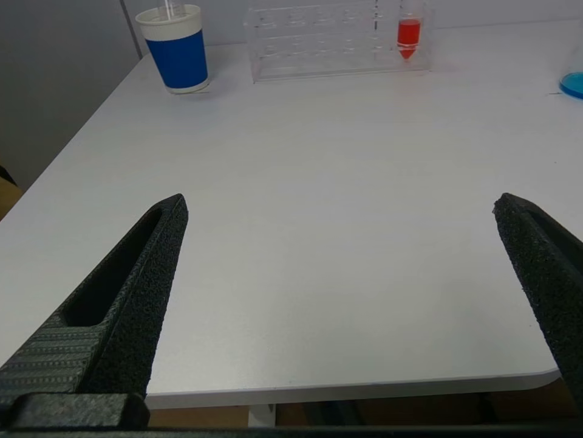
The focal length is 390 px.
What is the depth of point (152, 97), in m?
0.524
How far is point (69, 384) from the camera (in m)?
0.062
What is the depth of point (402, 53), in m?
0.519
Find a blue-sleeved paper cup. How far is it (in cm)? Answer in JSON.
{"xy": [173, 35], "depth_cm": 46.8}
